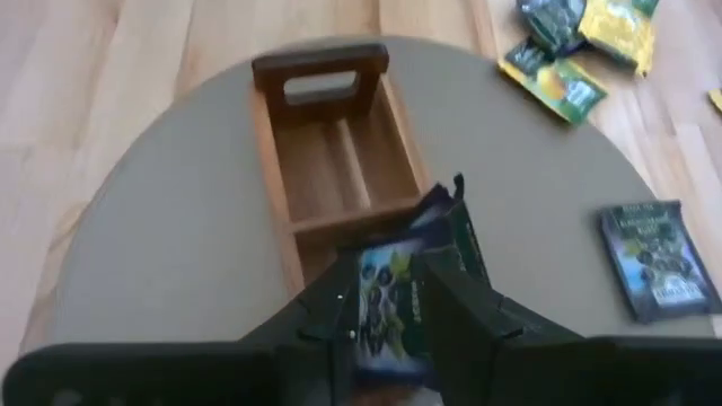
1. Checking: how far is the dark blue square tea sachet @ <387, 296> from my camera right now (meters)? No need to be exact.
about 0.15 meters
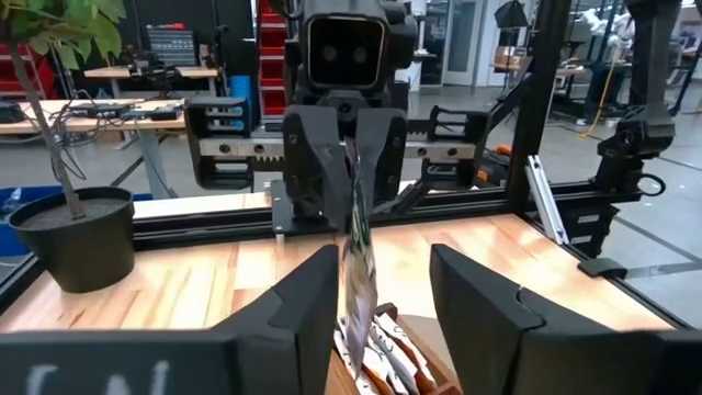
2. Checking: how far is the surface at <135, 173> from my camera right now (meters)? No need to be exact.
about 2.95 meters
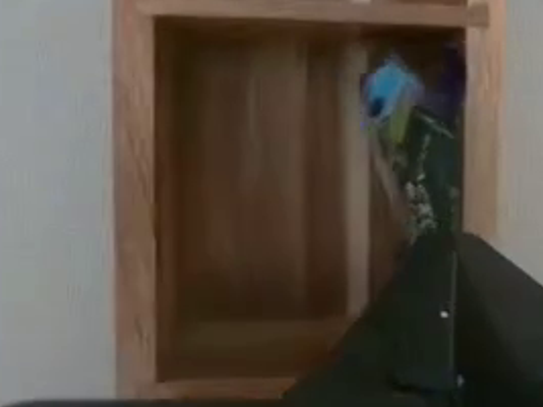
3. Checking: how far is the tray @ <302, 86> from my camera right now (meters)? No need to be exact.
about 0.17 meters
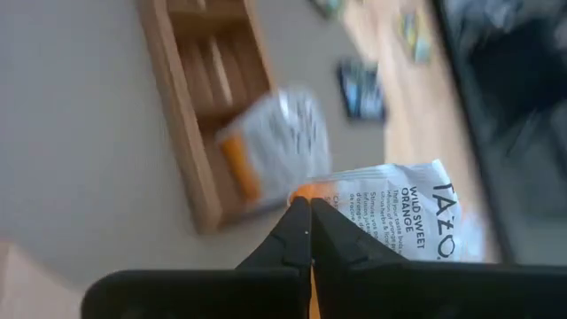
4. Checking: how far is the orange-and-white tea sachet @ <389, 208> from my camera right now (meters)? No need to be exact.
about 0.12 meters
